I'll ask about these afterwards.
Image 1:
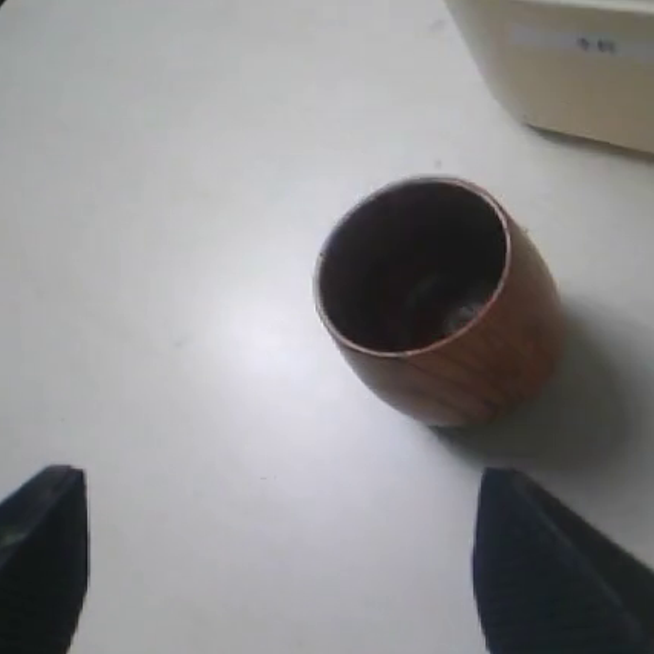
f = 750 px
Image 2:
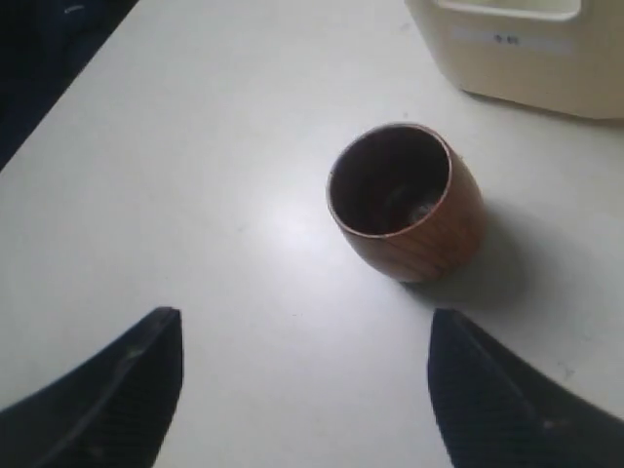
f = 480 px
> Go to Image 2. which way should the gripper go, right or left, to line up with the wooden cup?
Right.
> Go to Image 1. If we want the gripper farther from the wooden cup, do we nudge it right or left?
Left.
